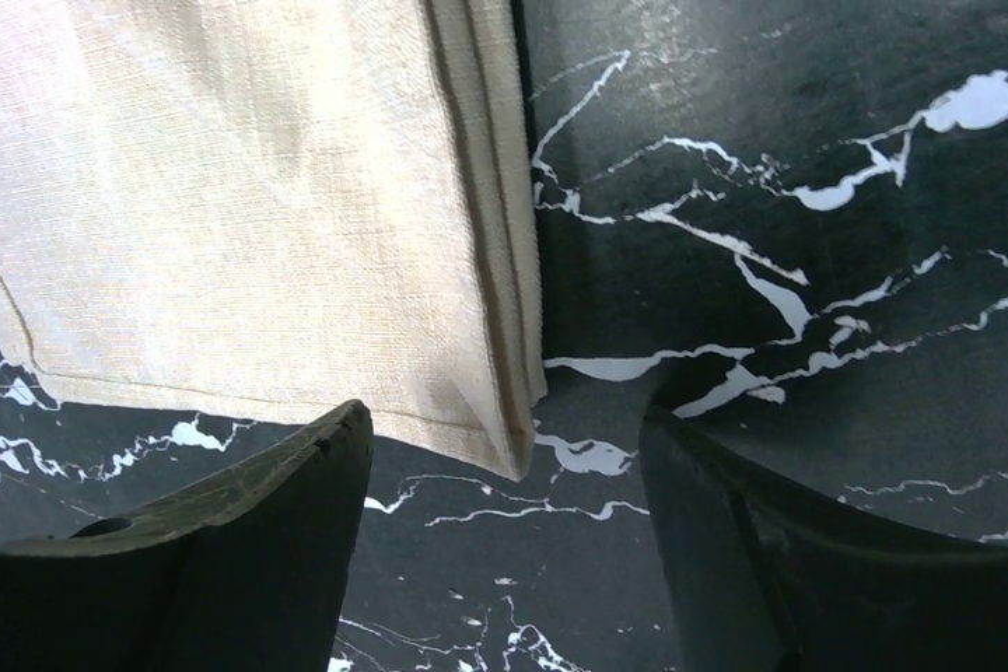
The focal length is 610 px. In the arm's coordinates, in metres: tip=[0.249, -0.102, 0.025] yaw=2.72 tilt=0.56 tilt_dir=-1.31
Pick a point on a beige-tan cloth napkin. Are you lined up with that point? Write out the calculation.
Beige-tan cloth napkin: pixel (234, 213)
Going straight down, the gripper lands at: (504, 413)
Offset right in the image: about -0.086 m
Offset up in the image: about 0.039 m
Image right, in the arm's axes = (cos(yaw), sin(yaw)) = (cos(2.72), sin(2.72)) = (-0.912, 0.409)
Image up, in the arm's axes = (-sin(yaw), cos(yaw)) = (-0.409, -0.912)
Move = offset right * image right + offset up * image up = -0.086 * (-0.912, 0.409) + 0.039 * (-0.409, -0.912) = (0.062, -0.071) m
New position = tip + move = (0.249, -0.102) + (0.062, -0.071) = (0.311, -0.173) m
Length of the move = sqrt(0.062^2 + (-0.071)^2) = 0.094 m
Lined up (within 0.02 m)? 0.094 >= 0.02, so no
